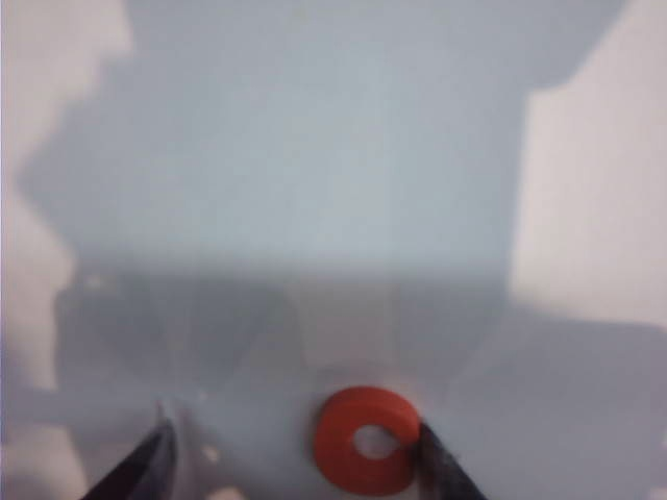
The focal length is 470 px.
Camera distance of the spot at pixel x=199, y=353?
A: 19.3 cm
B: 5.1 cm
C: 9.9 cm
C
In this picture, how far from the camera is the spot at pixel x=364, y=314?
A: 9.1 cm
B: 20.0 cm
A
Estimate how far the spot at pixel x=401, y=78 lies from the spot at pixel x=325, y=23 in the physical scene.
1.5 cm
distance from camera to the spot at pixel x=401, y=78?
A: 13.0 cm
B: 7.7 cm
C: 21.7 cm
B
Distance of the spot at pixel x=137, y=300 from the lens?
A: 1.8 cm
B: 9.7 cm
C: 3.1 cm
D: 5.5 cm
B
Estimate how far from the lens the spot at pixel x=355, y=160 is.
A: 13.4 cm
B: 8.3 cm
B
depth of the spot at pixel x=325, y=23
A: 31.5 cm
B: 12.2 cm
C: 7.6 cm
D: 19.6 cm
C
